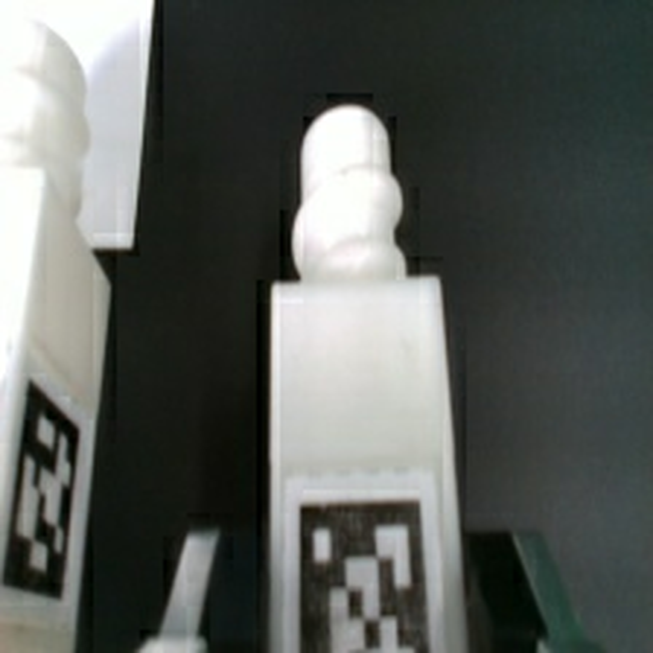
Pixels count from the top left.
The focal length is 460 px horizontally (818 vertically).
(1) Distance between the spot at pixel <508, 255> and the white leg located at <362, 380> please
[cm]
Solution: 6.1
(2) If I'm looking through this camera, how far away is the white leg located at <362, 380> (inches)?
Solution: 3.0
